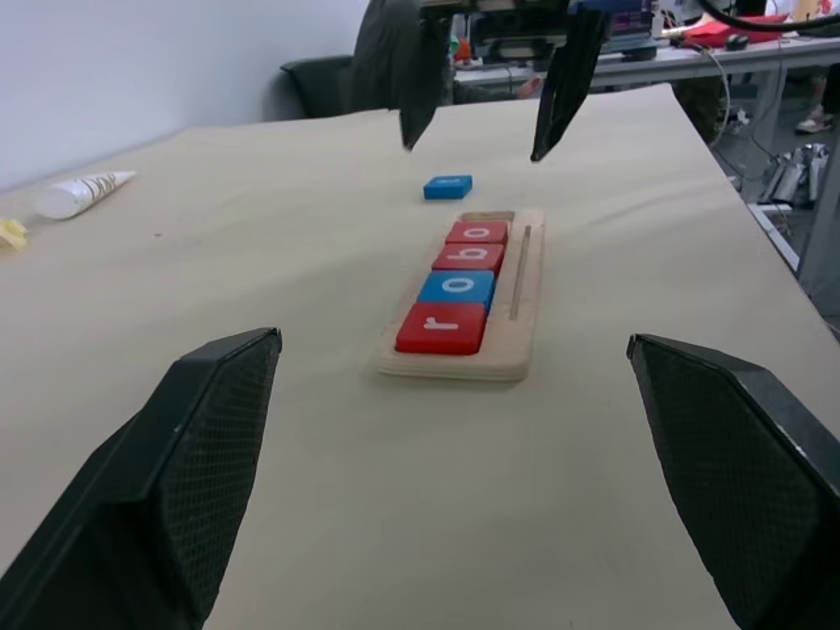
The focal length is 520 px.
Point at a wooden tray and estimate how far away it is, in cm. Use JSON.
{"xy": [503, 360], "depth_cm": 18.6}
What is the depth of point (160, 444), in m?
0.06
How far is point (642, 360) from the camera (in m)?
0.10
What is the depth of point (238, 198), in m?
0.44
